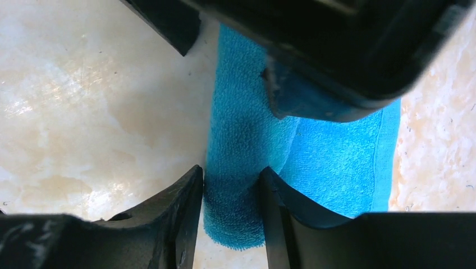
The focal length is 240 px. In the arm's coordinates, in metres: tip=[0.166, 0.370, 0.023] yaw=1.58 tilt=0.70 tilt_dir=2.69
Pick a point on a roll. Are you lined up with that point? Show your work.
Roll: pixel (236, 145)
Going straight down, the gripper lands at: (231, 169)
Error right in the picture ≈ -0.004 m
Error up in the picture ≈ 0.019 m
Picture right, in the arm's axes = (cos(yaw), sin(yaw)) = (cos(1.58), sin(1.58)) = (-0.009, 1.000)
Picture up, in the arm's axes = (-sin(yaw), cos(yaw)) = (-1.000, -0.009)
Move = error right · picture right + error up · picture up = -0.004 · (-0.009, 1.000) + 0.019 · (-1.000, -0.009) = (-0.019, -0.004) m
New position = tip + move = (0.166, 0.370) + (-0.019, -0.004) = (0.147, 0.366) m
Length of the move = √((-0.019)² + (-0.004)²) = 0.019 m
Lined up (within 0.02 m)? 0.019 < 0.02, so yes
